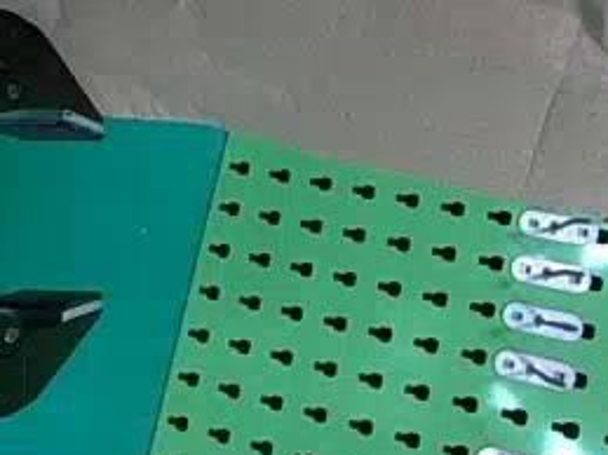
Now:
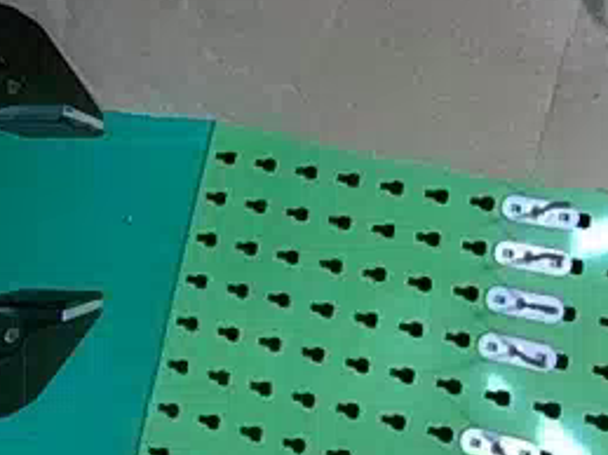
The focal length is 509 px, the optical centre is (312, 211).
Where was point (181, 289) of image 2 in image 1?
[193, 301]
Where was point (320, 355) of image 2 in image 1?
[332, 369]
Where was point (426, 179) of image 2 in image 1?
[442, 192]
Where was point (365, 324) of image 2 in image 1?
[378, 339]
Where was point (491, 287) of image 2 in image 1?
[508, 303]
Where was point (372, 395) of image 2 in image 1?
[385, 411]
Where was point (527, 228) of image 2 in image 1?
[545, 243]
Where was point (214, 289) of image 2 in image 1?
[226, 301]
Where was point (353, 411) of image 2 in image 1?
[366, 428]
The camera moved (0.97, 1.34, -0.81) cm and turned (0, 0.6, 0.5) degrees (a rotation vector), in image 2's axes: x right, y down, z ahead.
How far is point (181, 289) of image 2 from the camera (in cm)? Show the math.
In image 1: (193, 301)
Lens distortion: small
Corrected for the turn = (193, 301) rotated by (0, -0.6, -0.5) degrees = (188, 302)
Shift in y = 302 - 289 = 13 px
Pixels from centre = 302 - 211 = 91 px
Depth = (focal length * move down - pixels from centre * move ahead) / shift = (509 * 1.34 - 91 * (-0.81)) / 13 = (682.06 - (-73.71)) / 13 = 755.77 / 13 = 58.1 cm
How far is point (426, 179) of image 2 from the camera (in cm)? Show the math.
In image 1: (442, 192)
Lens distortion: small
Corrected for the turn = (442, 192) rotated by (0, -0.6, -0.5) degrees = (436, 191)
Shift in y = 191 - 179 = 12 px
Pixels from centre = 191 - 211 = -20 px
Depth = (focal length * move down - pixels from centre * move ahead) / shift = (509 * 1.34 - (-20) * (-0.81)) / 12 = (682.06 - 16.2) / 12 = 665.86 / 12 = 55.5 cm
